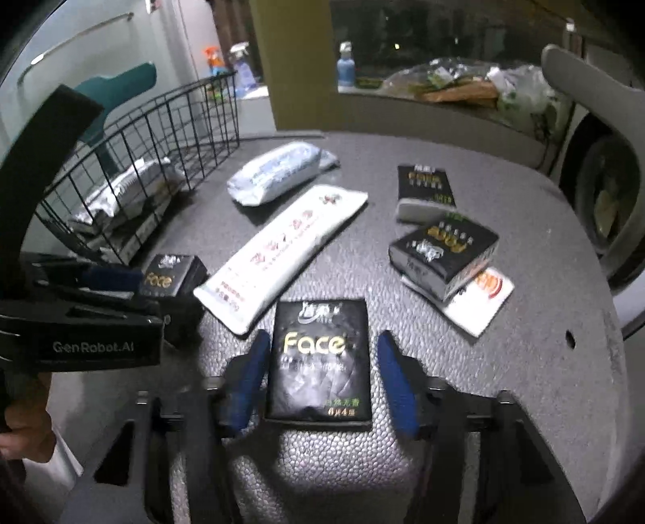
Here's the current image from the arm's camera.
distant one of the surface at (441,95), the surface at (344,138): The surface at (441,95)
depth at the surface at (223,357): 14.1 centimeters
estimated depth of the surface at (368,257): 17.9 centimeters
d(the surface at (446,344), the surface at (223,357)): 13.8 centimeters
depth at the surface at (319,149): 24.5 centimeters
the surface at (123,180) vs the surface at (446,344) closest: The surface at (446,344)
